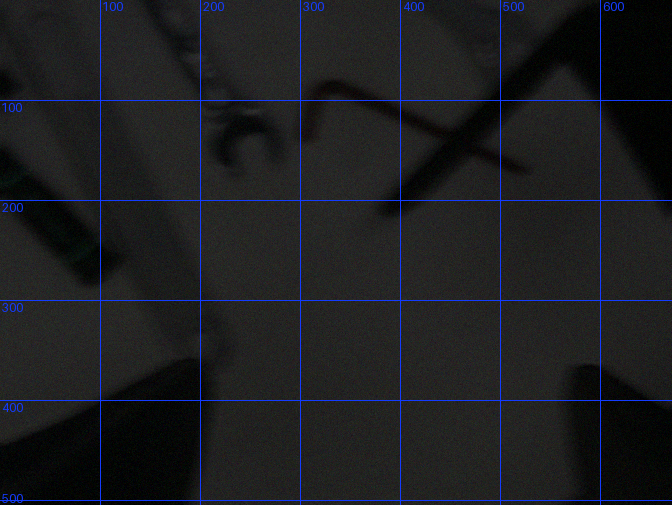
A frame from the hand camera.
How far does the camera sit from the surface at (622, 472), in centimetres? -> 10.9 cm
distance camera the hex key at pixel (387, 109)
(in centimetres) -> 38.0 cm
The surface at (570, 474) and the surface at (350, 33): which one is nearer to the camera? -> the surface at (350, 33)
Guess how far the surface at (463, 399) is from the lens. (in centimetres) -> 41.6 cm
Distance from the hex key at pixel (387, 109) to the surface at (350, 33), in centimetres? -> 4.0 cm
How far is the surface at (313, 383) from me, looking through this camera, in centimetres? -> 36.7 cm
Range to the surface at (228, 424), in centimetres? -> 34.5 cm
